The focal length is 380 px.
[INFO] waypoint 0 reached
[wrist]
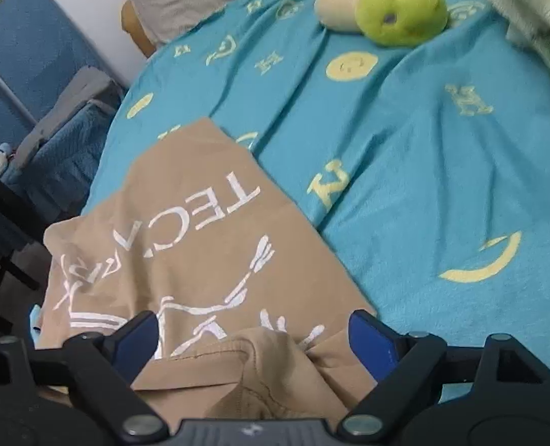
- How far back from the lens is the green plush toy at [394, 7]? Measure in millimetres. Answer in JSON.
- {"result_mm": 381}
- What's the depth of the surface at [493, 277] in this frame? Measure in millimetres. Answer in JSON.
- {"result_mm": 196}
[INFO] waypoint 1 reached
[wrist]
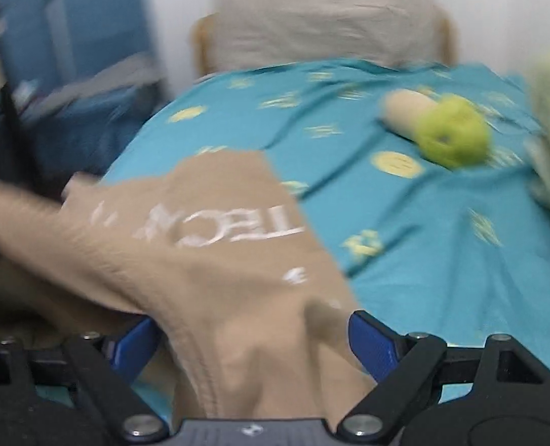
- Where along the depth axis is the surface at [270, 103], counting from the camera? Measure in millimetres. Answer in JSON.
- {"result_mm": 739}
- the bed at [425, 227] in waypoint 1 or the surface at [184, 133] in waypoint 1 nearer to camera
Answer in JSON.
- {"result": "bed at [425, 227] in waypoint 1"}
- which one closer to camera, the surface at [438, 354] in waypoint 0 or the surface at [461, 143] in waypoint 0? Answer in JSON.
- {"result": "surface at [438, 354] in waypoint 0"}
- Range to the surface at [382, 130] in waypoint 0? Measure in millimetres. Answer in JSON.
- {"result_mm": 316}
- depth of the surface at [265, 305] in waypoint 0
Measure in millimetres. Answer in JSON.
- {"result_mm": 241}
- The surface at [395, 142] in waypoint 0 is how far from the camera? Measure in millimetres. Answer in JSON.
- {"result_mm": 300}
